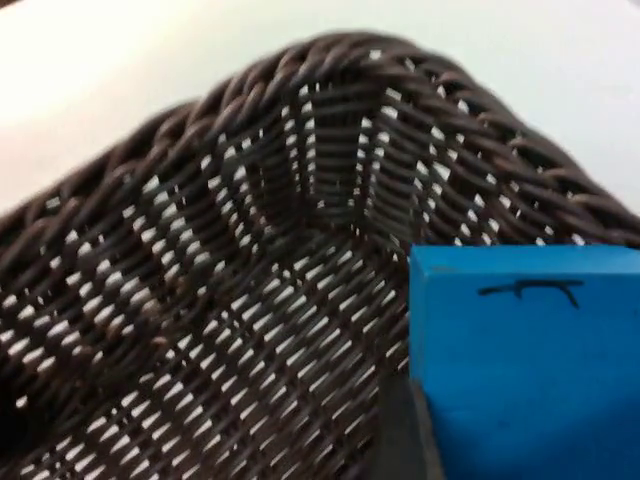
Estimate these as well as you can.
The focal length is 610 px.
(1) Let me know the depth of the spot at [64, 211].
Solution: 6.8 in.
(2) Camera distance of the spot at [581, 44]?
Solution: 18.1 in.
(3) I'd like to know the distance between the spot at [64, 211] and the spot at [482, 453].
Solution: 5.0 in.
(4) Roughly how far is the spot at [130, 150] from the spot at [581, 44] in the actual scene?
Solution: 15.7 in.
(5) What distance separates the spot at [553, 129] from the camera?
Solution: 16.8 in.
